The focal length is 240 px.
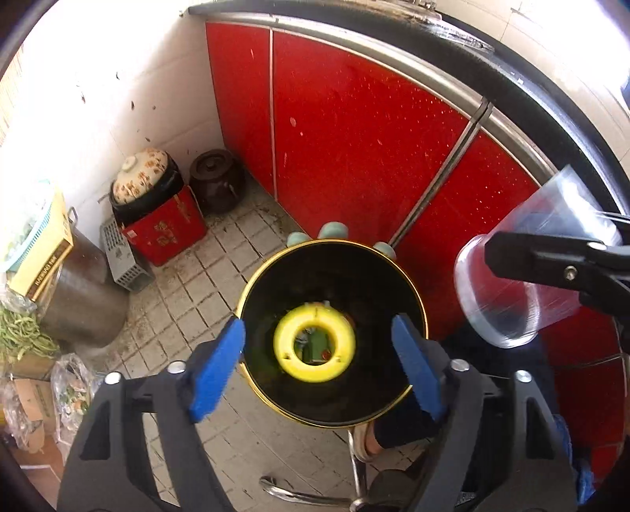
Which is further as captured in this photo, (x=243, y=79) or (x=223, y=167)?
(x=223, y=167)

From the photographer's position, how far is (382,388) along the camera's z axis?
0.304 metres

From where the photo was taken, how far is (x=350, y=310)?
464 mm

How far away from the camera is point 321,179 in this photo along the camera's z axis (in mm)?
505

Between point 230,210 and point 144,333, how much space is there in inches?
22.52

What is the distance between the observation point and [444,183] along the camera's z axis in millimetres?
275

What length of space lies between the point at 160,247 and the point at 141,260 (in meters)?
0.096

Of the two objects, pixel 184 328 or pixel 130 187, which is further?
pixel 184 328

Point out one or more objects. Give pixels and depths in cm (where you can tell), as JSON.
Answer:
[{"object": "yellow spool", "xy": [314, 345], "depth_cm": 44.6}, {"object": "brown jar", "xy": [217, 181], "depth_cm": 75.3}, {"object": "red box", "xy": [158, 221], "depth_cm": 62.3}, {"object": "clear plastic cup", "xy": [508, 292]}]

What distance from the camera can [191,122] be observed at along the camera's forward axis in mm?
692

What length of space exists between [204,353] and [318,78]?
1.330 feet

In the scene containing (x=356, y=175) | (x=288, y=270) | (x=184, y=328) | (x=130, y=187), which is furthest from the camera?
(x=184, y=328)

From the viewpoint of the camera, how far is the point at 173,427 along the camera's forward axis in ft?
0.149

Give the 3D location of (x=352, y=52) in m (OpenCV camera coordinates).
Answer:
(0.050, -0.274, 0.240)

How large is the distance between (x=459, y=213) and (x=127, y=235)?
83.3 cm

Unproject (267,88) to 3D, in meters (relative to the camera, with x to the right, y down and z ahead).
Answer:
(-0.104, -0.367, 0.435)

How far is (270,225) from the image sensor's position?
0.903 m

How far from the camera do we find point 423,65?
0.615ft
